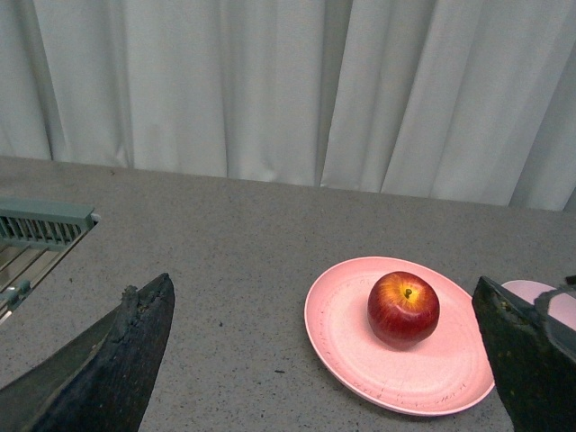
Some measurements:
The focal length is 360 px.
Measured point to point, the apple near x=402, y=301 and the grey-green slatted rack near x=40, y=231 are 640 mm apart.
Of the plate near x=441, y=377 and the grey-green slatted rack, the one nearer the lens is the plate.
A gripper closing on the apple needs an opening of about 76 mm.
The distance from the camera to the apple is 387 mm.
